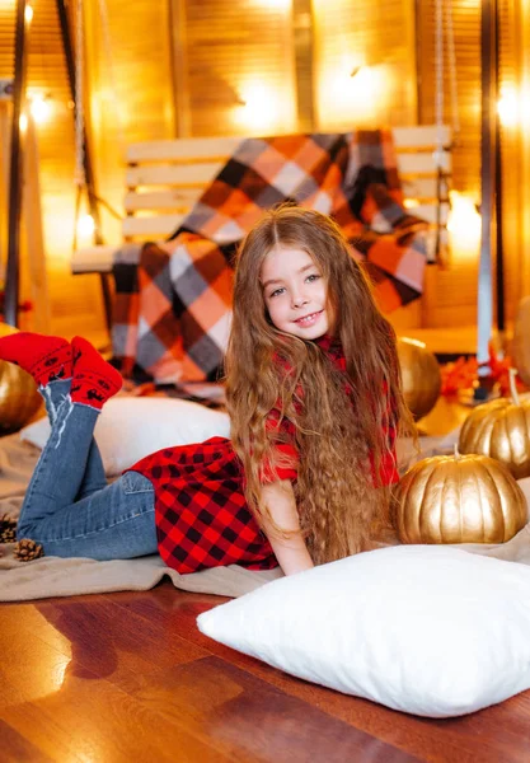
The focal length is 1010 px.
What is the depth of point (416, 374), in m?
2.863
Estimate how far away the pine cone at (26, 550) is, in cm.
191.0
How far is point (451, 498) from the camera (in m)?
1.793
